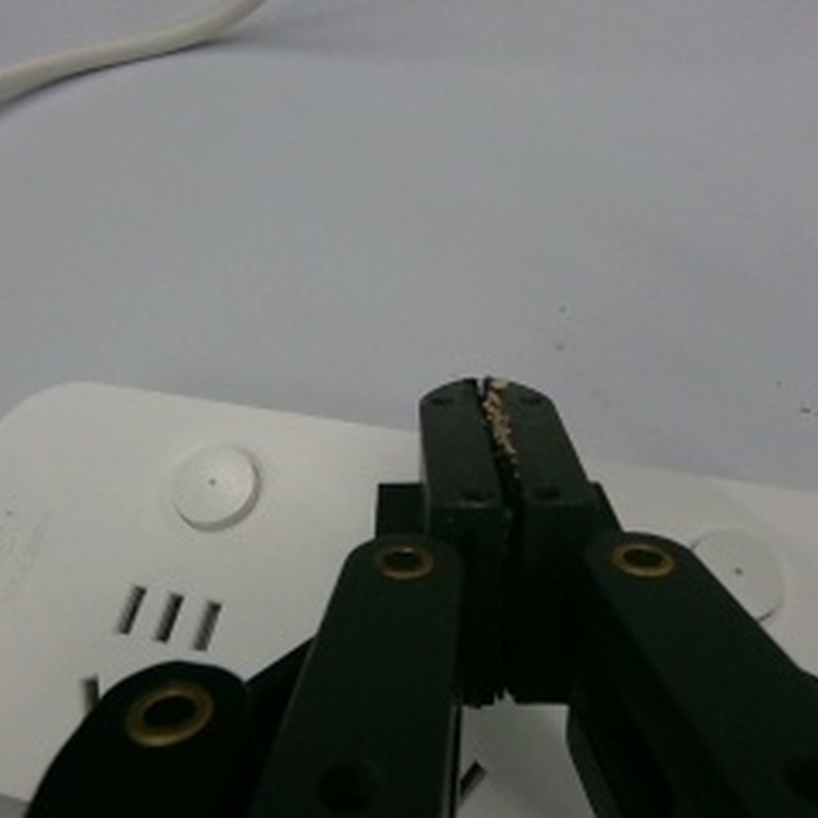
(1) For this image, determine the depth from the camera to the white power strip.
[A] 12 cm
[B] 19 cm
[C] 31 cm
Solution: [A]
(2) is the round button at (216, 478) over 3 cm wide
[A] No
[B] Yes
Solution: [A]
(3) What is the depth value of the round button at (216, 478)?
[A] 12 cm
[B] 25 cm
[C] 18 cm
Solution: [A]
